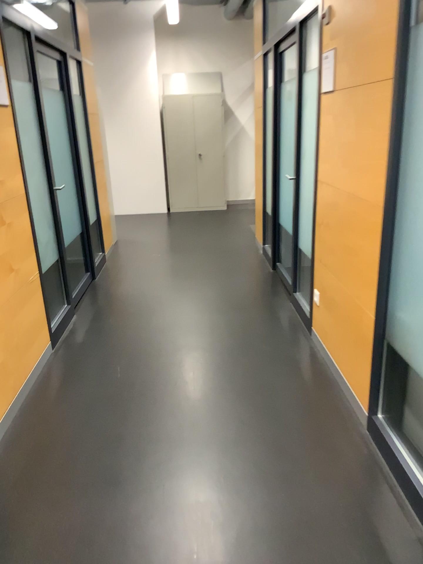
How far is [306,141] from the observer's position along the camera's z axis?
10.8 ft

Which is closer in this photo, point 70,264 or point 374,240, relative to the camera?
point 374,240

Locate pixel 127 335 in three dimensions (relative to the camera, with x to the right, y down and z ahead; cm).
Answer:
(-60, 43, 341)

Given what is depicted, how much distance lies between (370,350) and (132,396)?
131 centimetres

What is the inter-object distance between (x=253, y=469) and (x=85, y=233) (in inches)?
122

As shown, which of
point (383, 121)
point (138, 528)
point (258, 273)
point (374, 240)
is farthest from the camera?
point (258, 273)

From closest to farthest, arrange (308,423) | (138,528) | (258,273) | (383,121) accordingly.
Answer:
1. (138,528)
2. (383,121)
3. (308,423)
4. (258,273)

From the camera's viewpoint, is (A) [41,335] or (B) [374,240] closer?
(B) [374,240]

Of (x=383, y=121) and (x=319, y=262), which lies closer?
(x=383, y=121)

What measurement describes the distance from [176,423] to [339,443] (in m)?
0.80

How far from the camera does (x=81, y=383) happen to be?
2771mm

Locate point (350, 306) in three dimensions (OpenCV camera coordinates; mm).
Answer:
(726, 158, 2424)

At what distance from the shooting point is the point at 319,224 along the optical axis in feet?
9.57

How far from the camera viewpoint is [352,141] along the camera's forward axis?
7.30 feet

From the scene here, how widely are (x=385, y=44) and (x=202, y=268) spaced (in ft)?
10.4

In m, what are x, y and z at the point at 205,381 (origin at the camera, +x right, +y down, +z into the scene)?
(-0.03, 0.62, 2.76)

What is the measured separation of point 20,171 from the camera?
8.91ft

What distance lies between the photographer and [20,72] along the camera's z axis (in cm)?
273

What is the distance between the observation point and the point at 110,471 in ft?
6.72

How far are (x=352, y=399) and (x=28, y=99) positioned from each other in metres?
2.62

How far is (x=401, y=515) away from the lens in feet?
5.82

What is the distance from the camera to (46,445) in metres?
2.24

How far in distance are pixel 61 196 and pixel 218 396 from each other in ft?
6.72
